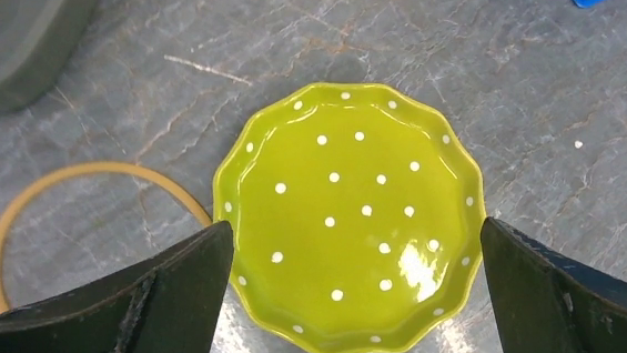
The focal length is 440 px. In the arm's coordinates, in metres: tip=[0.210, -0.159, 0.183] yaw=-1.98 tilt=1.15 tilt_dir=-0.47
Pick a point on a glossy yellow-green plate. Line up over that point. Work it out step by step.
Glossy yellow-green plate: pixel (349, 187)
Going straight down, the gripper lands at: (326, 265)
Gap right in the image ~ 0.015 m
Gap up in the image ~ 0.057 m
Image right, in the arm's axes = (cos(yaw), sin(yaw)) = (cos(-1.98), sin(-1.98)) = (-0.398, -0.917)
Image up, in the arm's axes = (-sin(yaw), cos(yaw)) = (0.917, -0.398)
Move = gap right * image right + gap up * image up = 0.015 * (-0.398, -0.917) + 0.057 * (0.917, -0.398) = (0.046, -0.036) m
Goal = tip + move = (0.210, -0.159) + (0.046, -0.036) = (0.256, -0.195) m
Distance to move = sqrt(0.046**2 + (-0.036)**2) = 0.058 m
Lined up to begin with (within 0.02 m)? 0.058 >= 0.02, so no
